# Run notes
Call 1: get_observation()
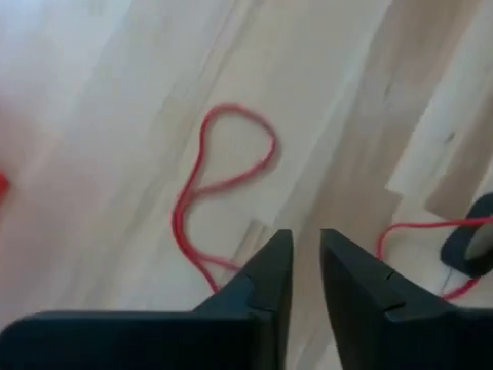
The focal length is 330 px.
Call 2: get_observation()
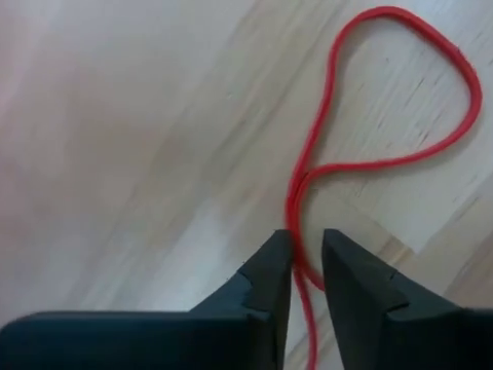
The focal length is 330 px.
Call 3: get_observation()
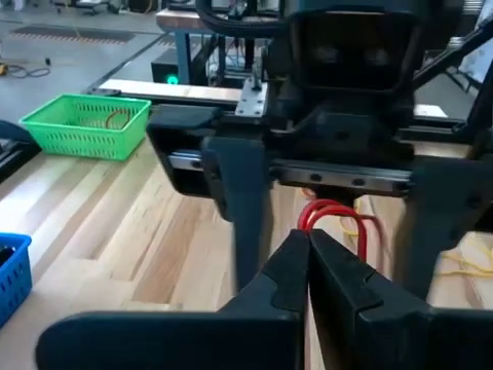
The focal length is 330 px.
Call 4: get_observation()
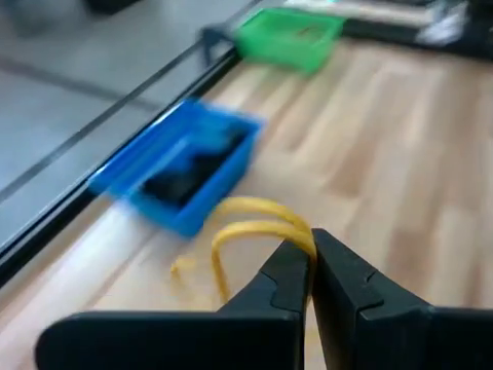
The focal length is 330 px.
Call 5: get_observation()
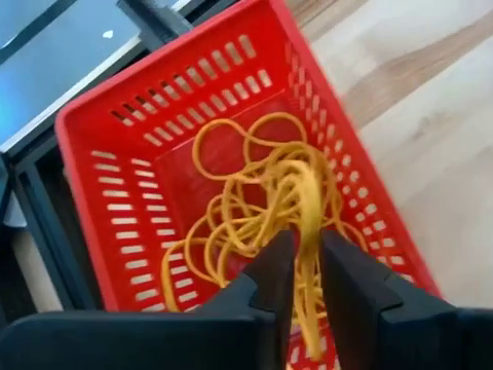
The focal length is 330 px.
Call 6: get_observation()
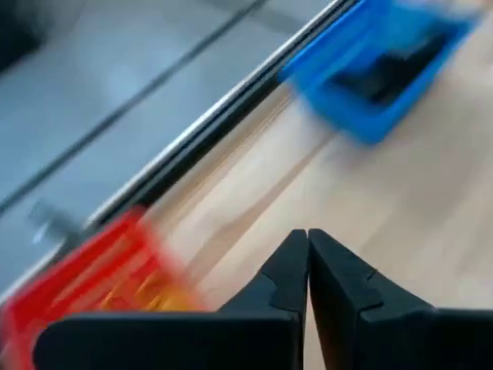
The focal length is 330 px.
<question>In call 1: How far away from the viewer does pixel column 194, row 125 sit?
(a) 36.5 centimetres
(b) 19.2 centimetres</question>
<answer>b</answer>
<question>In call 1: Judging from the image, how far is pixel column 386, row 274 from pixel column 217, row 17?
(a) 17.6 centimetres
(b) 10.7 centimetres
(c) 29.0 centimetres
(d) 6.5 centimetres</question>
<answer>a</answer>
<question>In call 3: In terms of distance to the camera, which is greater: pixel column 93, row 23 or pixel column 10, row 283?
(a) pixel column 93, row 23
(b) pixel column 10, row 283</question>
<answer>a</answer>
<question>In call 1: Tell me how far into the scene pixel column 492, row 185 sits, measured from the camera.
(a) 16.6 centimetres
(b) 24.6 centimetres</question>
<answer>a</answer>
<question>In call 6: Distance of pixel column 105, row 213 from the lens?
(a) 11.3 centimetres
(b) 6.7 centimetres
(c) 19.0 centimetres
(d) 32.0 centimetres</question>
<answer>d</answer>
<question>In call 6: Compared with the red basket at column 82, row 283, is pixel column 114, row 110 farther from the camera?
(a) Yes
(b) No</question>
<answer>a</answer>
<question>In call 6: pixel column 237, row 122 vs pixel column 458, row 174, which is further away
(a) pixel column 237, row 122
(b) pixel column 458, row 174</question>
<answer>a</answer>
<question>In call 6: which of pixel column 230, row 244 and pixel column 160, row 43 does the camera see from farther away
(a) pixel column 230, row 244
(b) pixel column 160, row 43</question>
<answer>b</answer>
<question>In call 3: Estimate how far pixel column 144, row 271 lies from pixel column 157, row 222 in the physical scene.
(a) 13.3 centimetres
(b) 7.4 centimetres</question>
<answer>b</answer>
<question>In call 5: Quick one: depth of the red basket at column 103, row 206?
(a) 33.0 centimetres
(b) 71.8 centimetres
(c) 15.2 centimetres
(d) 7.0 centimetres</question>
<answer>c</answer>
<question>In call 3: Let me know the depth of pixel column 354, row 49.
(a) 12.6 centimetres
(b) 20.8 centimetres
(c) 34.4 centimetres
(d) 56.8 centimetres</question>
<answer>a</answer>
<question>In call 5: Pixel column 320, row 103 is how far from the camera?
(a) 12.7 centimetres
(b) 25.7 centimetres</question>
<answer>a</answer>
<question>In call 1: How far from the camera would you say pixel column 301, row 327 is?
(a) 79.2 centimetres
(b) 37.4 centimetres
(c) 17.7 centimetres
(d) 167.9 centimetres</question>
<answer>c</answer>
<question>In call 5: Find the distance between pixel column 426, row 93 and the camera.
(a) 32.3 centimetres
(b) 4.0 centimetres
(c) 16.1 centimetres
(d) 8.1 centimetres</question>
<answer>c</answer>
